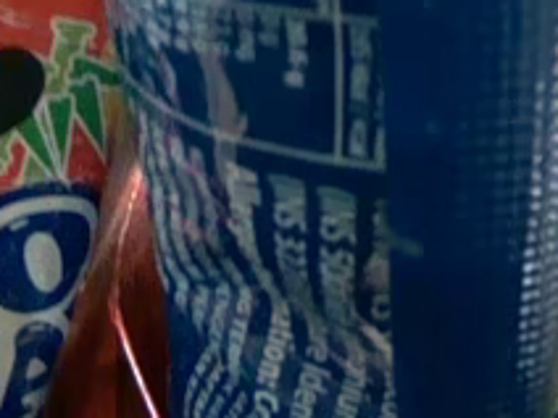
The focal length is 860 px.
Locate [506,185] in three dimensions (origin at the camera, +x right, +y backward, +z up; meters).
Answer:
(0.014, -0.052, 0.001)

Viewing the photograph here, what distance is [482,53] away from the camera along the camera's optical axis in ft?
0.156

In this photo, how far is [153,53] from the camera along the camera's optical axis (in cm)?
5.4

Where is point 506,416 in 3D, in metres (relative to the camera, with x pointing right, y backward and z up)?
(0.017, -0.062, -0.015)

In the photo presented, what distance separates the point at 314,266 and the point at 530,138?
0.054ft

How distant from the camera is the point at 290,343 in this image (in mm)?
62

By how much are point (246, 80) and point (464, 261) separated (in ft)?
0.060

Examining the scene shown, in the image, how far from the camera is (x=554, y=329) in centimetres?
6.0

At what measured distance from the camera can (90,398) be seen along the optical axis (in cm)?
9.1

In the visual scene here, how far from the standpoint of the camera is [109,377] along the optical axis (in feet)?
0.303

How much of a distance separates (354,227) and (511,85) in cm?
1.3

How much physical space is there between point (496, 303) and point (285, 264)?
0.014 m

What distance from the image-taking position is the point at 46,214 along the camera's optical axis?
0.077m

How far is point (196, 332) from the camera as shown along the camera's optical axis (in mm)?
68

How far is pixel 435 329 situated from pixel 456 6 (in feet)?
0.074

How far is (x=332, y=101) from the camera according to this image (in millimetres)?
50

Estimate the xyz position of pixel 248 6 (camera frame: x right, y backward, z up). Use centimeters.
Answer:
(-0.2, -4.8, 1.1)
